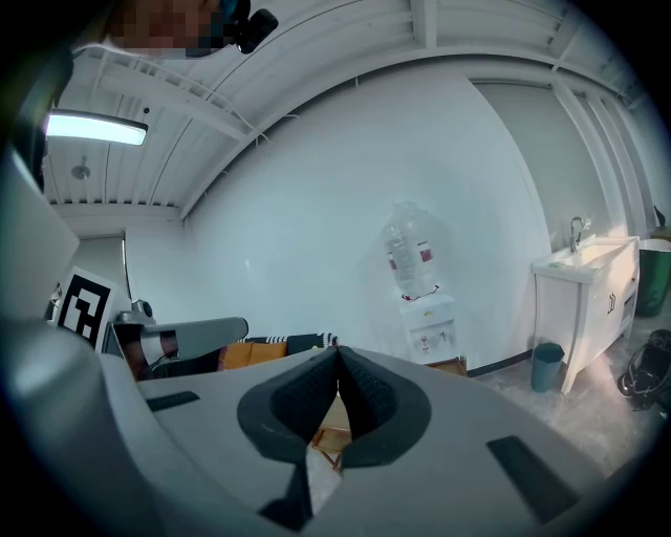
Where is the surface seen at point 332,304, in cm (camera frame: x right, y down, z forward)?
(-4.6, 28.1, 127.0)

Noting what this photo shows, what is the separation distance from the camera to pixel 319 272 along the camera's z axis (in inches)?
50.47

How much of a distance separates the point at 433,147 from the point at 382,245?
2.704 ft

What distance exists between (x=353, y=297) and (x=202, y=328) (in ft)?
3.666

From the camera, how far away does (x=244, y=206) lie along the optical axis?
1553 millimetres

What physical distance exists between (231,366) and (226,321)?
202.4 centimetres

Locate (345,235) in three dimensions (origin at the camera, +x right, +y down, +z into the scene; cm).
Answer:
(5.2, -26.1, 116.9)

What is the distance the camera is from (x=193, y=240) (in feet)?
6.974

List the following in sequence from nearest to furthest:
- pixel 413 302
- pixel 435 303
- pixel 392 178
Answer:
1. pixel 435 303
2. pixel 413 302
3. pixel 392 178

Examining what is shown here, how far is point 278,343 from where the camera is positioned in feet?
4.696

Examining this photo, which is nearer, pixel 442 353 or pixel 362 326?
pixel 442 353

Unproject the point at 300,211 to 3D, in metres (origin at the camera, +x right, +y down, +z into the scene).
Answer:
(-0.328, -0.507, 1.294)

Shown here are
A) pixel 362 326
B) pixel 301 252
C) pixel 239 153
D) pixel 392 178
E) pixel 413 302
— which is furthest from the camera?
pixel 239 153

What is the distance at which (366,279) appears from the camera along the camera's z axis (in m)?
1.147

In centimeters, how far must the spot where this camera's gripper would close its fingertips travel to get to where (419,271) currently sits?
79.5

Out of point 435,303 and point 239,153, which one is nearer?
point 435,303

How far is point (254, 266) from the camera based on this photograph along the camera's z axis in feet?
5.122

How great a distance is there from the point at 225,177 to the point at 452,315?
8.993 feet

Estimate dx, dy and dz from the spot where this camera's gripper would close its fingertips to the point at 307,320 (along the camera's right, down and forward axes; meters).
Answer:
(-0.271, 0.401, 1.274)

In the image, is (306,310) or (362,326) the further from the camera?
(306,310)

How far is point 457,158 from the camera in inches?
31.79

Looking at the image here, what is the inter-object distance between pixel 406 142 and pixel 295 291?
4.951ft

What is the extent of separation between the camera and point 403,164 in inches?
37.54

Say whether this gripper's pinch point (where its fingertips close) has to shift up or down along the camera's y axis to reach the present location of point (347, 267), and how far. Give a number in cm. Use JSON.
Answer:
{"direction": "up", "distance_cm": 7.0}

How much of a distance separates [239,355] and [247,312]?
1.696ft

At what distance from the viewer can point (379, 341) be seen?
1.161 metres

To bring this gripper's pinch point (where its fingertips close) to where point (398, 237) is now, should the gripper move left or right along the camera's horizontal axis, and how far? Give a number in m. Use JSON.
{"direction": "right", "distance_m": 0.329}
